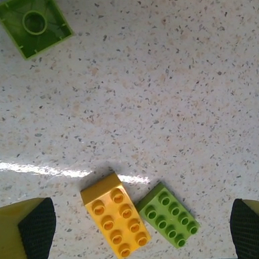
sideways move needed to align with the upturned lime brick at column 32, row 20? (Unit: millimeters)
I'd say 63 millimeters left.

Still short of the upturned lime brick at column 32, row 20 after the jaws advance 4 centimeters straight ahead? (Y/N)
Y

